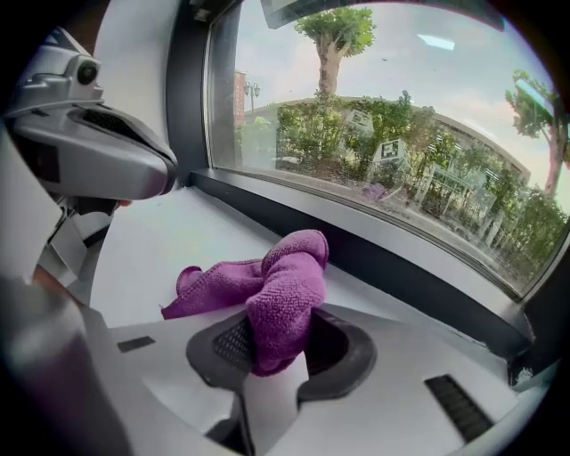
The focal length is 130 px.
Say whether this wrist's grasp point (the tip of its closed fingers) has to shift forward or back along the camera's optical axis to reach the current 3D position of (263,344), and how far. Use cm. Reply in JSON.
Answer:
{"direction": "back", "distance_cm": 4.1}

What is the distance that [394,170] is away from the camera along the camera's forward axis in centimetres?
14.5

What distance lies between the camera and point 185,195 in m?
0.349

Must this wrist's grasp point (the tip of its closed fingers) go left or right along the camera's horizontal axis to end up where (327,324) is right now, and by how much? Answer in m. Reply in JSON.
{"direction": "right", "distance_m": 0.030}

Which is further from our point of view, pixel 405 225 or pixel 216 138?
pixel 216 138

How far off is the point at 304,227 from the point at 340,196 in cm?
9.4

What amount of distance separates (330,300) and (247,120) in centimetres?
41.2

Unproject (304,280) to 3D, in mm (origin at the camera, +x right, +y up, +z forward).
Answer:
(11, -29, 77)

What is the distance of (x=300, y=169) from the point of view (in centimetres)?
24.3

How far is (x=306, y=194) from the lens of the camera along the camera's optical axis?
0.693 ft

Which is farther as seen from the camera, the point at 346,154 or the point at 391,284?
the point at 346,154

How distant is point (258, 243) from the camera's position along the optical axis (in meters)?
0.193

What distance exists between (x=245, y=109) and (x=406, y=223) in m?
0.420

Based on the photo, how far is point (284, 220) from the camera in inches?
7.33

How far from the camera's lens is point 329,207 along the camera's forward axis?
0.177 m

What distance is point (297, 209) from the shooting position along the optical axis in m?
0.165

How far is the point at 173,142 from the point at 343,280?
0.559m

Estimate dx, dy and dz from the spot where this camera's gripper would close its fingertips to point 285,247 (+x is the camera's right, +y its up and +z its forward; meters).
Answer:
(0.007, 0.040, 0.003)

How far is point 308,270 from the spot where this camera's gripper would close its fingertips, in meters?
0.040

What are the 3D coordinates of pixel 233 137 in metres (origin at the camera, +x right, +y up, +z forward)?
(-0.150, 0.275, 0.333)

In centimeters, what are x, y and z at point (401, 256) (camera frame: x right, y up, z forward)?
(10.9, -2.4, 10.3)

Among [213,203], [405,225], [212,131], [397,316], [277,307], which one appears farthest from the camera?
[212,131]

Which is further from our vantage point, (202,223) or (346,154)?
(202,223)

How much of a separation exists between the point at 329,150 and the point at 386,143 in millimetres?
87

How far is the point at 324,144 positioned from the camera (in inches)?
7.70

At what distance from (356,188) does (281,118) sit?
0.199 meters

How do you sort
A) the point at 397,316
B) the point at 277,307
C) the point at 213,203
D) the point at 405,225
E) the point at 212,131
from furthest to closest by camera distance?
the point at 212,131
the point at 213,203
the point at 405,225
the point at 397,316
the point at 277,307
